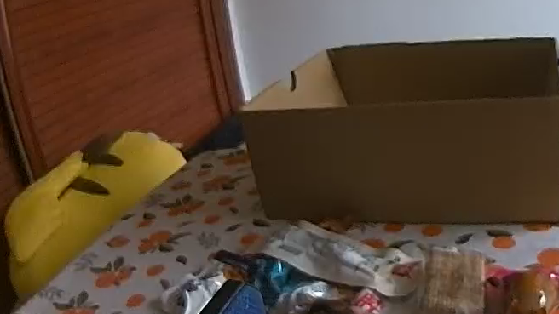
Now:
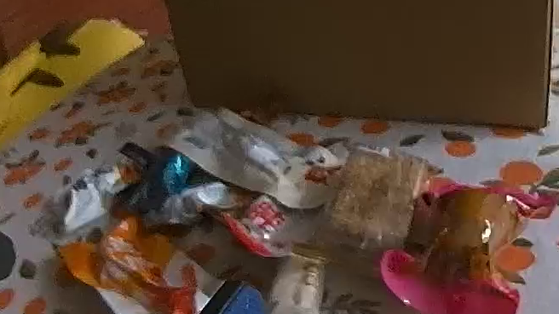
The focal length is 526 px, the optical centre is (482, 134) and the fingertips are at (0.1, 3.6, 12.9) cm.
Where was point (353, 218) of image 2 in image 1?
[444, 299]
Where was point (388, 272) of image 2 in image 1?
out of view
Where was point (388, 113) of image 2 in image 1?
[441, 219]
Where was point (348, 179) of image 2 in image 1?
[433, 272]
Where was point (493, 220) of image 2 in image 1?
[545, 291]
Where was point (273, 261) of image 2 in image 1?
out of view
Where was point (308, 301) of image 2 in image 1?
out of view
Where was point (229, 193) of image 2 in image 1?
[331, 288]
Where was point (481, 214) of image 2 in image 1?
[536, 287]
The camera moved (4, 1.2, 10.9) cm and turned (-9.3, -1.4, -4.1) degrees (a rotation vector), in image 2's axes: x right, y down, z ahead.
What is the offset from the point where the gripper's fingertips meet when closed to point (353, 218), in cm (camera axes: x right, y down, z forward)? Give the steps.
In image 1: (444, 299)
Lens distortion: small
With the camera's turn undone = (444, 299) rotated by (9.3, 1.4, 4.1) degrees = (450, 206)
Disparity in x = 450 − 353 = 97 px
Pixels from centre = 450 − 482 = -32 px
Depth = (focal length × move right − pixels from centre × move ahead) / disparity = (526 × 4 − (-32) × 10.9) / 97 = (2104 − (-348.8)) / 97 = 2452.8 / 97 = 25.3 cm
Right of the camera ≈ -6.4 cm
Down from the camera ≈ 4.2 cm
Offset = (right, down, depth) − fingertips = (-6.4, 4.2, 25.3) − (0.1, 3.6, 12.9) = (-6.5, 0.6, 12.4) cm
Is that point where the fingertips would close? no
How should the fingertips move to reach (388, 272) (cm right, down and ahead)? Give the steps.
In image 1: out of view, so can't triangulate
Depth by eye ≈ 22.4 cm
Right of the camera ≈ -4.1 cm
Down from the camera ≈ 6.1 cm
Offset = (right, down, depth) − fingertips = (-4.1, 6.1, 22.4) − (0.1, 3.6, 12.9) = (-4.2, 2.5, 9.5) cm
Is that point where the fingertips would close? no
